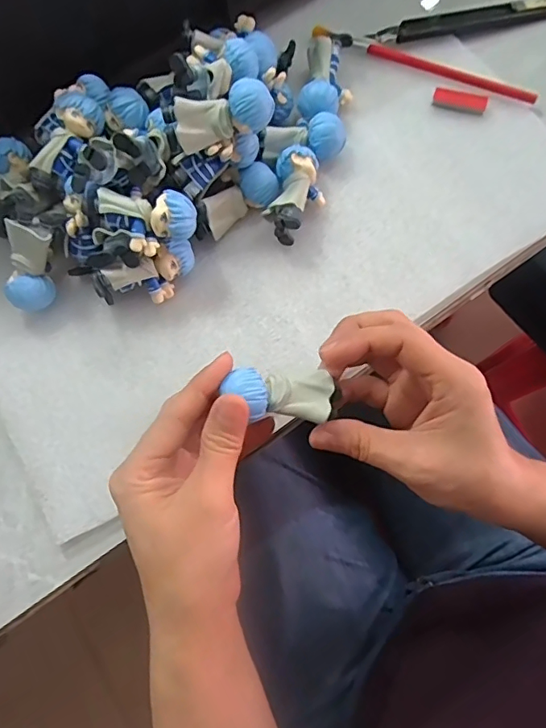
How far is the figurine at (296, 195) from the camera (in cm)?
32.9
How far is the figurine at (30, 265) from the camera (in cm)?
32.0
